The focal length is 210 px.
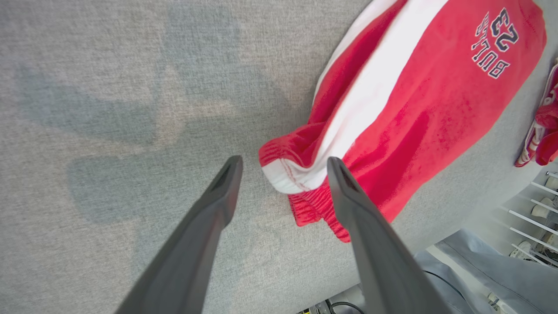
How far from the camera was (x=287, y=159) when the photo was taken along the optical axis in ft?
0.37

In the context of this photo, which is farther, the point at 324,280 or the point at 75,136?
the point at 324,280

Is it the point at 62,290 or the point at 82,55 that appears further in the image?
the point at 62,290

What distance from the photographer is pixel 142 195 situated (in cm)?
13.4

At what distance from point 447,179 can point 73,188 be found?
1.220ft

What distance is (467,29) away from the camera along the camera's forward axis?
0.18 meters

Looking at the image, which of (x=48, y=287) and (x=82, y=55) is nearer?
(x=82, y=55)

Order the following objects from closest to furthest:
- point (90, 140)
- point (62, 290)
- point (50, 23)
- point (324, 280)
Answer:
point (50, 23) < point (90, 140) < point (62, 290) < point (324, 280)

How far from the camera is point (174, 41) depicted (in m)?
0.11

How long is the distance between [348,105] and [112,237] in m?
0.17

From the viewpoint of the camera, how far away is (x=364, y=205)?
0.08 meters

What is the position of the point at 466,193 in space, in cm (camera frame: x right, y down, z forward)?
(28.7, 6.7, 31.4)

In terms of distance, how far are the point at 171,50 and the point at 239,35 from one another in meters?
0.04

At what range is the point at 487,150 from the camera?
289 mm

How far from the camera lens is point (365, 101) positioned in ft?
0.42

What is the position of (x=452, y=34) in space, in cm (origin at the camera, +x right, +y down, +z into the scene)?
(14.6, -9.6, 17.1)

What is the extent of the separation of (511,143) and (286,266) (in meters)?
0.40

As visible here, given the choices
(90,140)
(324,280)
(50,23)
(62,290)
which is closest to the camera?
(50,23)

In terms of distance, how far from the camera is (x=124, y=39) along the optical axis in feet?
0.35

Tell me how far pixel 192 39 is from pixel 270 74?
0.05m

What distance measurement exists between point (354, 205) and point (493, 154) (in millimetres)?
369

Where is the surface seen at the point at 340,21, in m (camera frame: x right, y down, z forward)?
(0.043, -0.088, 0.145)

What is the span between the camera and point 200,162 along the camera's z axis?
14.0 cm
